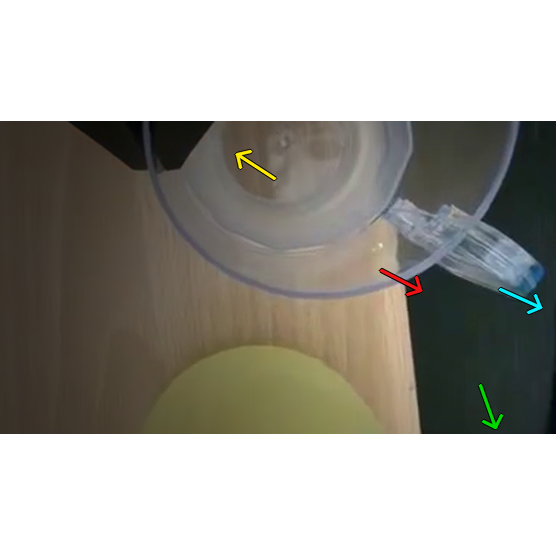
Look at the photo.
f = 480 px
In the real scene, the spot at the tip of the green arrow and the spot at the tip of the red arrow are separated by 78 mm, point to point.
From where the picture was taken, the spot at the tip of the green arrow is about 257 mm away.
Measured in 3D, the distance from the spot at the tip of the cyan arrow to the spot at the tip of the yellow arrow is 190 mm.
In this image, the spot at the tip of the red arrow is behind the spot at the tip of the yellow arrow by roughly 126 mm.
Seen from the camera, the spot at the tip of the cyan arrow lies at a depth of 245 mm.
